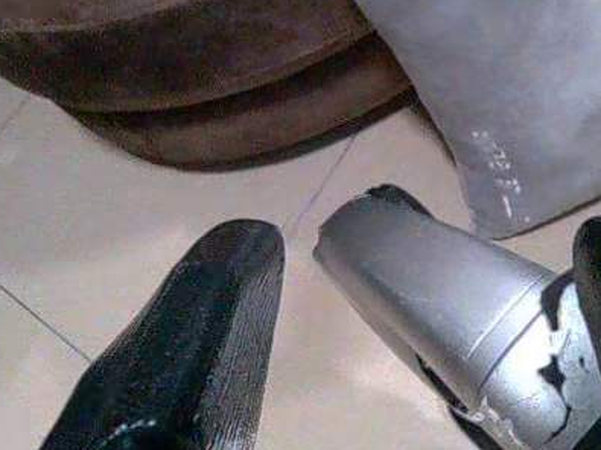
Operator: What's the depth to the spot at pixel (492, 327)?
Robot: It's roughly 9.2 inches from the lens.
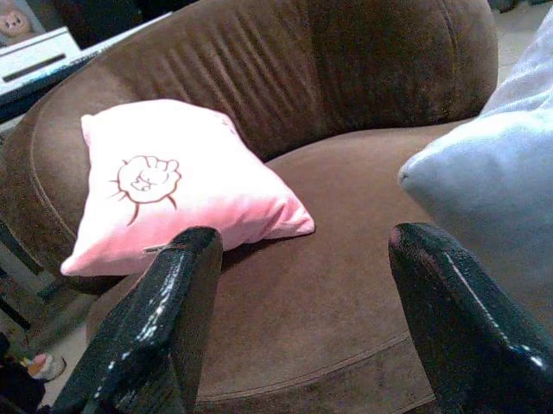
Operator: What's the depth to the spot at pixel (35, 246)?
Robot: It's roughly 21.3 inches from the lens.
